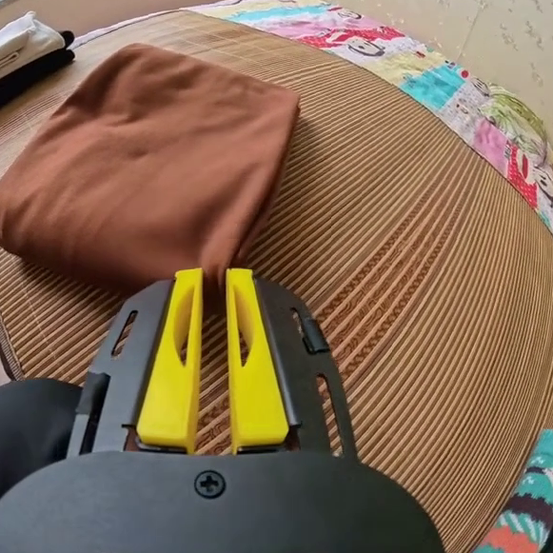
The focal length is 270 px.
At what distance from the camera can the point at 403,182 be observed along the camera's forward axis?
1.226 ft

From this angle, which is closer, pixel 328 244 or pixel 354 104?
pixel 328 244

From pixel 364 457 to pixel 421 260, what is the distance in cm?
22.3

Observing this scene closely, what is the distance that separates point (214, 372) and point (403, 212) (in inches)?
12.09

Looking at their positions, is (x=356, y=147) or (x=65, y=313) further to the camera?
(x=356, y=147)

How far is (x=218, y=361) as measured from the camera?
221mm

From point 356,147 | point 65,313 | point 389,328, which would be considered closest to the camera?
point 65,313

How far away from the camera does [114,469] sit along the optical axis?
39mm

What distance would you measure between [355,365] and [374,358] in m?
0.021

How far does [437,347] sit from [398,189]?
8.67 inches

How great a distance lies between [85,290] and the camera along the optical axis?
0.695ft

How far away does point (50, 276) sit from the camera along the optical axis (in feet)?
0.685

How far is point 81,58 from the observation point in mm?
454

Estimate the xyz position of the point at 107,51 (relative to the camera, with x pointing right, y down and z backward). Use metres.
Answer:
(-0.419, -0.641, -0.472)

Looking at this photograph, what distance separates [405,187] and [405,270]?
148 millimetres

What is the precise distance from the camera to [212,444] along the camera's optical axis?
0.637ft

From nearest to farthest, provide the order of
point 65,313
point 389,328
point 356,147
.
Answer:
point 65,313 < point 389,328 < point 356,147

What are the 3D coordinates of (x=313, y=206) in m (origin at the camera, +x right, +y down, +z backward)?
(0.046, -0.082, -0.313)

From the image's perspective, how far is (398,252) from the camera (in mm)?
308

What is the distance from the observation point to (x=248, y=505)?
0.041 metres

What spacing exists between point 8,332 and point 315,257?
339 mm

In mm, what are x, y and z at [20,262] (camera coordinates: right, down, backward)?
(-287, -18, -206)
